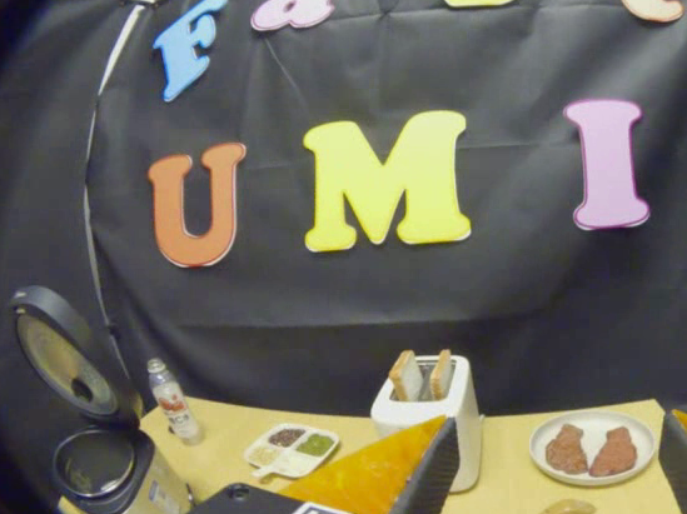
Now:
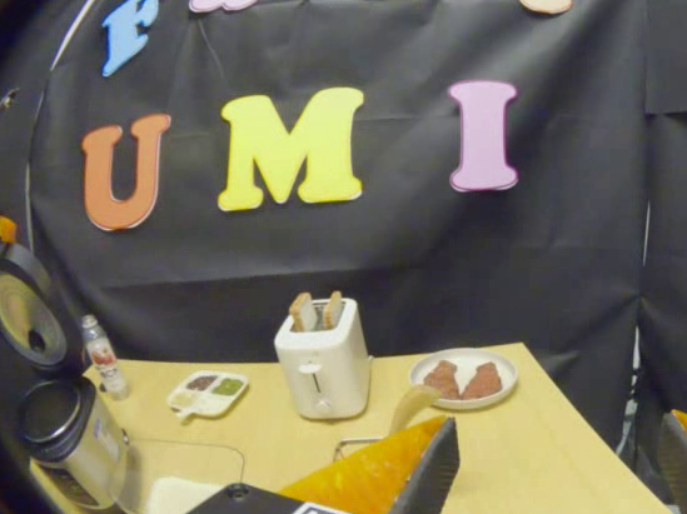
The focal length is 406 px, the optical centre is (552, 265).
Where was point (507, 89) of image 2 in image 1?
[630, 109]
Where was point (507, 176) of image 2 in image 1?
[638, 211]
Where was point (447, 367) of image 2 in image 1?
[572, 432]
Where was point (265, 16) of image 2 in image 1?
[342, 33]
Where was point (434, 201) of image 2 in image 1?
[555, 241]
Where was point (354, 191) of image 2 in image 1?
[463, 231]
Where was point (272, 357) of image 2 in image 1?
[367, 414]
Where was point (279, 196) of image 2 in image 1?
[375, 236]
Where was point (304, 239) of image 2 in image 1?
[405, 284]
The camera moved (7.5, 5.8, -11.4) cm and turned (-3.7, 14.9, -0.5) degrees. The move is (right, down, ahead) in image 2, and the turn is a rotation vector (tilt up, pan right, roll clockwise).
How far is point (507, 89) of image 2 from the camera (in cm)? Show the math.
In image 1: (630, 109)
Lens distortion: too large to triangulate
Estimated depth ≈ 95.7 cm
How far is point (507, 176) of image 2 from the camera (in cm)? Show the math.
In image 1: (638, 211)
Lens distortion: too large to triangulate
Estimated depth ≈ 100.5 cm
